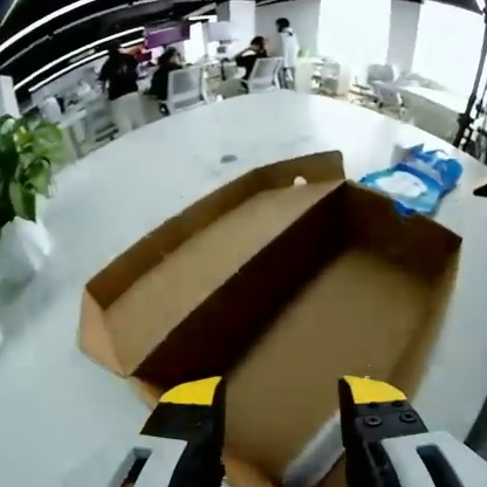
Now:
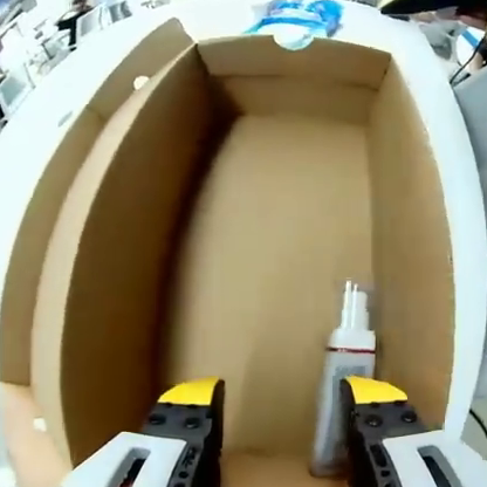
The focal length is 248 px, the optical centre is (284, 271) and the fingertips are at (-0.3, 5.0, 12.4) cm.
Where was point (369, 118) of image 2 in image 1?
[434, 282]
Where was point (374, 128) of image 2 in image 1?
[432, 292]
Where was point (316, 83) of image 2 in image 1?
[409, 243]
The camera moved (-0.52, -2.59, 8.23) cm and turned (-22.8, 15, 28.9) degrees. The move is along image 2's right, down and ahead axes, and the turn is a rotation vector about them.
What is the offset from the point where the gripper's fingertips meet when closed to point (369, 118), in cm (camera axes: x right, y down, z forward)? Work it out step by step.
Same point in image 1: (434, 282)
Lens distortion: too large to triangulate
Depth ~ 18.8 cm
Right of the camera ~ 7.8 cm
Down from the camera ~ -14.1 cm
From the fingertips = (right, down, depth) - fingertips = (7.8, -14.1, 18.8) - (-0.3, 5.0, 12.4) = (8.1, -19.1, 6.4) cm
Is that point where the fingertips would close? no
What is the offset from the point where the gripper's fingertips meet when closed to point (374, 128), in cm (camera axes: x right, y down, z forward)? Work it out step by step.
Same point in image 1: (432, 292)
Lens distortion: too large to triangulate
Depth ~ 17.7 cm
Right of the camera ~ 7.6 cm
Down from the camera ~ -12.2 cm
From the fingertips = (right, down, depth) - fingertips = (7.6, -12.2, 17.7) - (-0.3, 5.0, 12.4) = (7.9, -17.2, 5.3) cm
Is that point where the fingertips would close? no
